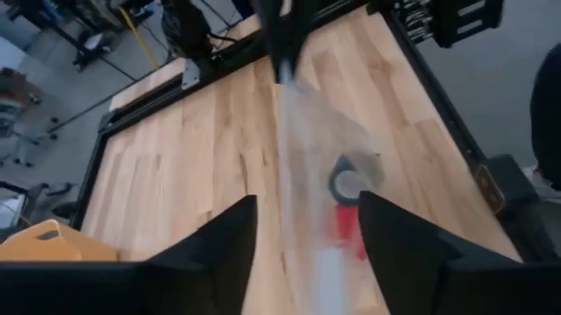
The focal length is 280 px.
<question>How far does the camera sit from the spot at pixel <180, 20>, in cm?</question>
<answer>53.2</answer>
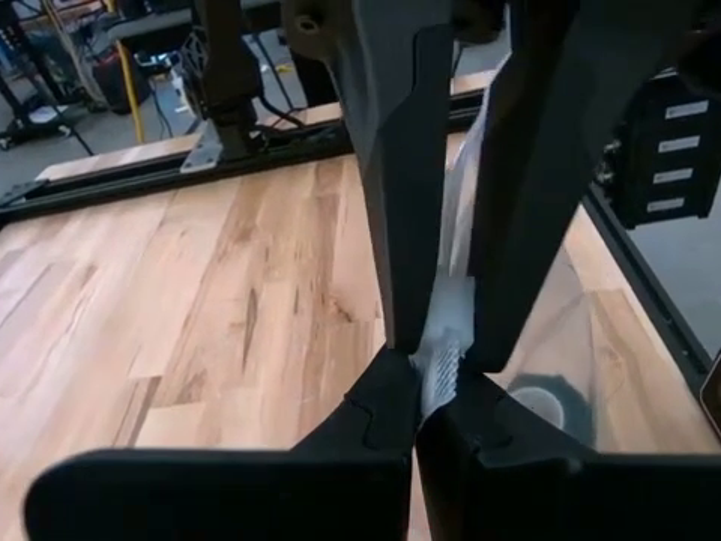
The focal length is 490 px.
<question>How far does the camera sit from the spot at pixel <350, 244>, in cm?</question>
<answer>48.1</answer>
